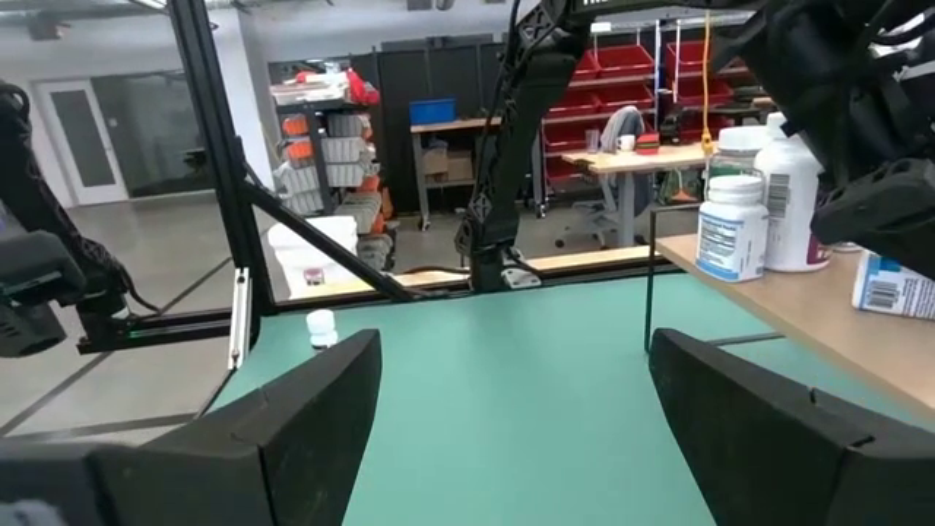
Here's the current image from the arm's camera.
If the photo is rotated 90 degrees clockwise, which ends up farther left: the white cap seen at x=738, y=138 or the white bottle seen at x=732, y=218?
A: the white cap
B: the white bottle
Answer: B
Hit the white cap seen at x=738, y=138 from its left side, as seen in the image: would it move toward the picture's middle?
A: no
B: yes
Answer: A
A caption banner slides in from one edge of the photo. From which edge, bottom or top, must it come to cover the white cap seen at x=738, y=138 before the white bottle seen at x=732, y=218?
A: top
B: bottom
Answer: A
To push the white cap seen at x=738, y=138 off the farther of the photo's left and right edges, which side of it do I poke, right or left?
A: left
B: right
Answer: B
